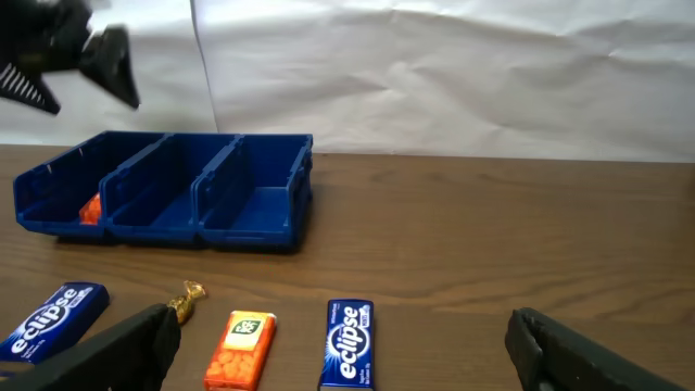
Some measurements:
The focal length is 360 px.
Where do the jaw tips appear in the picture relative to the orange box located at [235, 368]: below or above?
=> Above.
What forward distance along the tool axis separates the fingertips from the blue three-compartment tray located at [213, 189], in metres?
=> ~0.268 metres.
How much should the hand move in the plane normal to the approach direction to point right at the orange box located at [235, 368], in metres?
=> Left: 0.081 metres / down: 0.153 metres.
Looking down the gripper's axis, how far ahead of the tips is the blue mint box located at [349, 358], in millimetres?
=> ~94 millimetres.
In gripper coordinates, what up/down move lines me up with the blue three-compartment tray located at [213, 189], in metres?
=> Down: 0.100 metres.
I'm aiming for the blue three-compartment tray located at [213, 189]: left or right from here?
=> Left.
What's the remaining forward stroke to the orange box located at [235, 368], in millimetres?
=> ~91 millimetres.
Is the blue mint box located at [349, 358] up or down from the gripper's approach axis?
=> Down.
